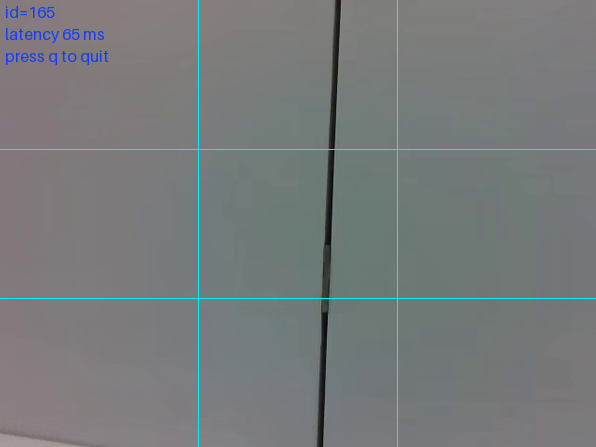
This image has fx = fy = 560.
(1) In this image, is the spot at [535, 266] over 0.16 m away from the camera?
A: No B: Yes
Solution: B
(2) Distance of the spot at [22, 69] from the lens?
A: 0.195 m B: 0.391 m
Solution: B
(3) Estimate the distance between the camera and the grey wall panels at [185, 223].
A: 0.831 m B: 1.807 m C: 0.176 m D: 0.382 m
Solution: D
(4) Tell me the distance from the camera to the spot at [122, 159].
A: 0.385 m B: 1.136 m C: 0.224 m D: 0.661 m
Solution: A
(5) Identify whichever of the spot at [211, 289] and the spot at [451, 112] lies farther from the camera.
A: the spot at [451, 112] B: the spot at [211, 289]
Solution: B
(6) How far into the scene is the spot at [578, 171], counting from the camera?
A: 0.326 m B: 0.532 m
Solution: A
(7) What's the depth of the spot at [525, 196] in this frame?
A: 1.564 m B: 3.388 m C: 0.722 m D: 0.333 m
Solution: D
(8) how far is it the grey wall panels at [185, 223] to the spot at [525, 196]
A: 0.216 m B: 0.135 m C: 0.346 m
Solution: A
